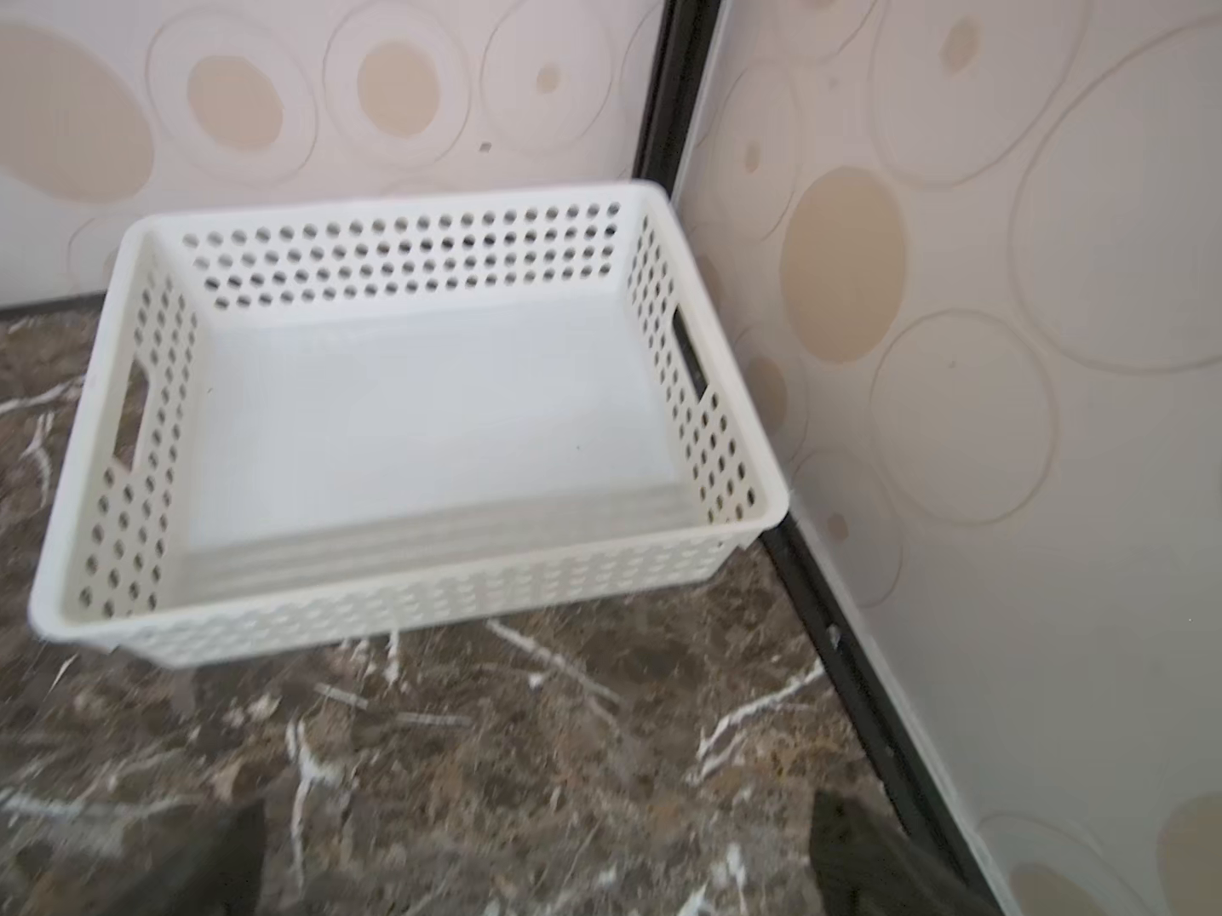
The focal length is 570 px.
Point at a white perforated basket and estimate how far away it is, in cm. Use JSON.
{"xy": [410, 420], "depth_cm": 38.5}
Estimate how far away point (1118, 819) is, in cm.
25.6
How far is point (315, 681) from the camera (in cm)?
30.9
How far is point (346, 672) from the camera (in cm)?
31.2
